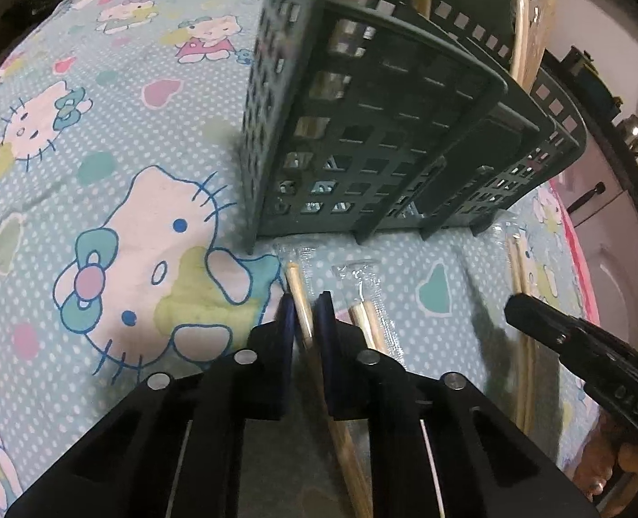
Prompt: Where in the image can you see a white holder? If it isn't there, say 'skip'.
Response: skip

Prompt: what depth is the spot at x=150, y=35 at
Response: 6.4 inches

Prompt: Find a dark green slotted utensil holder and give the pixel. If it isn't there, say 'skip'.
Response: x=374, y=131

